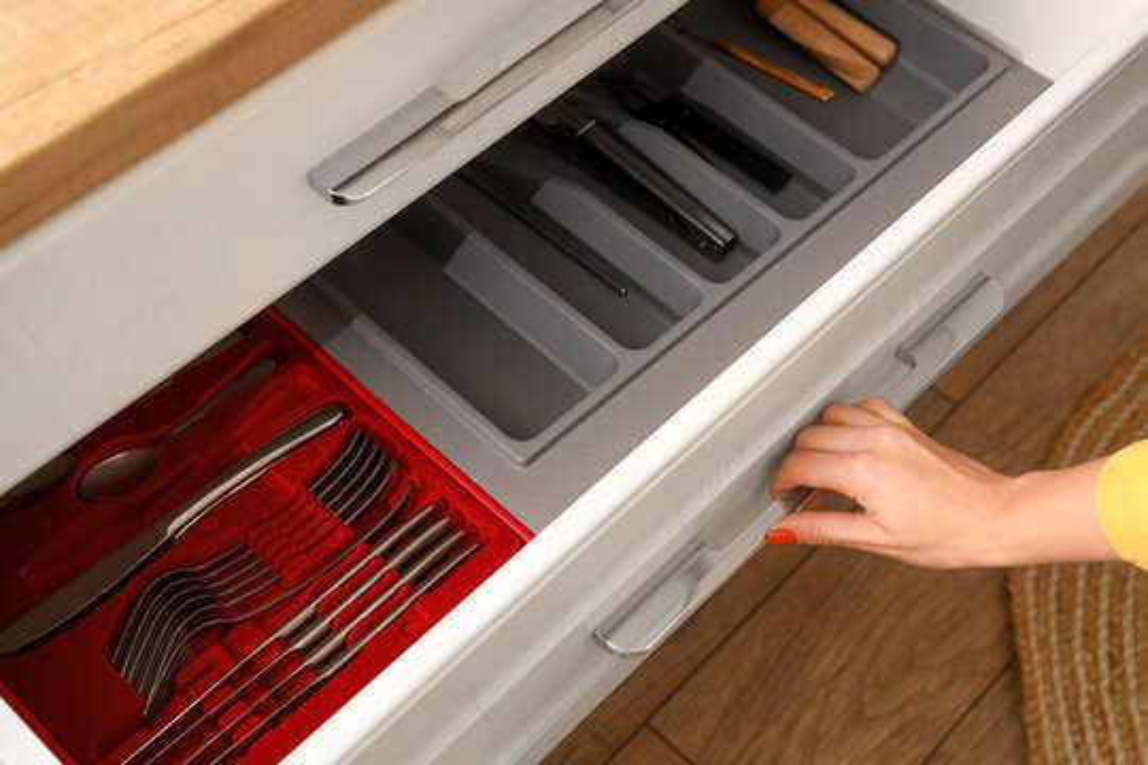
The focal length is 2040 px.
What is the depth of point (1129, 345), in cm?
163.0
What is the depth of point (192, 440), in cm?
114.6
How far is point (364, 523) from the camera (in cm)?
114.6
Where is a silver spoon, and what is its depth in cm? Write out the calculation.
Pixel: (147, 455)
Endpoints: (81, 498), (273, 360)
Apparent size = √((273 − 81)² + (498 − 360)²) = 236 px
Real size ≈ 13.0 cm
Distance from the camera = focal length × real size / apparent size = 2040 × 13.0 / 236 = 112.4 cm
